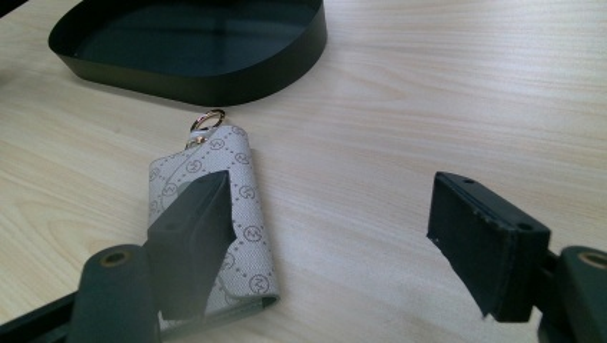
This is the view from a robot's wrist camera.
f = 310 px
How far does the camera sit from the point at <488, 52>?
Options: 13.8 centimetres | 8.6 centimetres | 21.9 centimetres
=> 21.9 centimetres
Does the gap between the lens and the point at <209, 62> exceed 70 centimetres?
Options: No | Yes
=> No
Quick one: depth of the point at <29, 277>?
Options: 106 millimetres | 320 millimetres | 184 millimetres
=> 184 millimetres
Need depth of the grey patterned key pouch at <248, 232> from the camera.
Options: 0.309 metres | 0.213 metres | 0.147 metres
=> 0.147 metres
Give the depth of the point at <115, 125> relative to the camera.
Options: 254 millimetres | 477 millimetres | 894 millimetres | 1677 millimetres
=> 254 millimetres
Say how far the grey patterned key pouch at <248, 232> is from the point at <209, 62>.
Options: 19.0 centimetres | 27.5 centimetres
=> 19.0 centimetres
